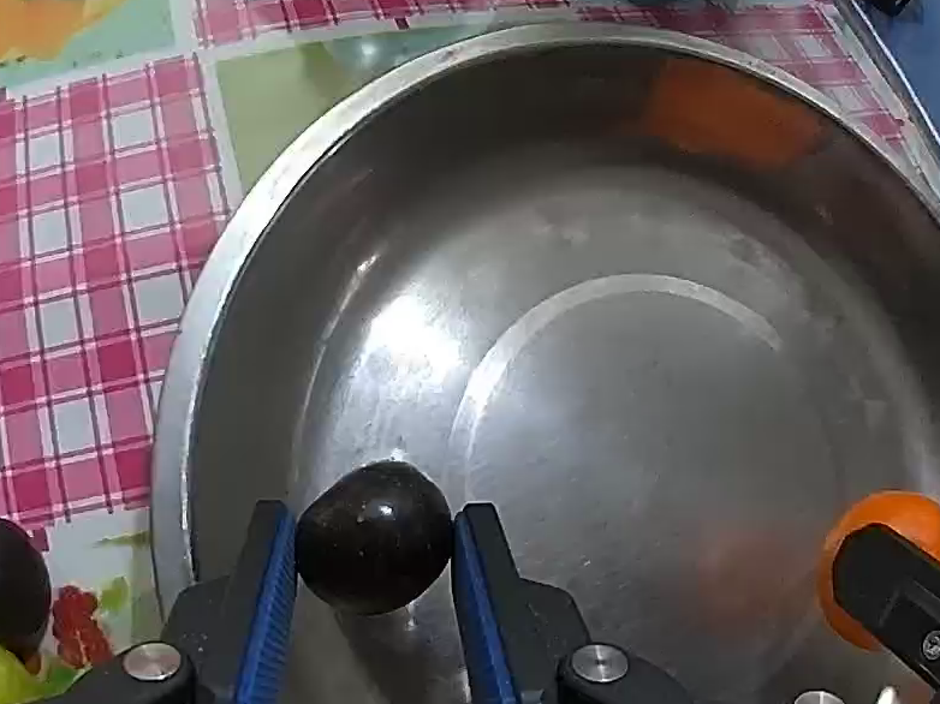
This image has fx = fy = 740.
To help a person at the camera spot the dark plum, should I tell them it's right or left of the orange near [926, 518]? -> left
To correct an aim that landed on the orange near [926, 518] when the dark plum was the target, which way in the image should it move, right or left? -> left
